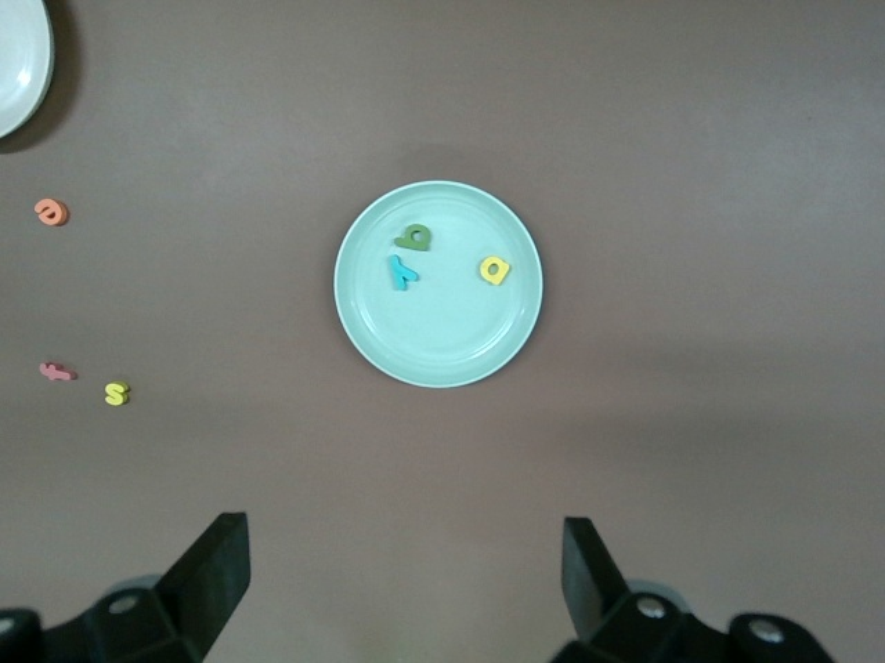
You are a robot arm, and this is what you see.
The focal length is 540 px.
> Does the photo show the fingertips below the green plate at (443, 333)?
Yes.
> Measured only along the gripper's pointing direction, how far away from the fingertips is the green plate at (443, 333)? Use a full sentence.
The gripper's remaining advance to be level with the green plate at (443, 333) is 38.1 centimeters.
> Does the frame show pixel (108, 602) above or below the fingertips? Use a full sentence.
In the frame, pixel (108, 602) is below the fingertips.
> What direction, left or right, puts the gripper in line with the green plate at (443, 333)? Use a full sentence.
Horizontally, the green plate at (443, 333) is offset from the gripper to the right.
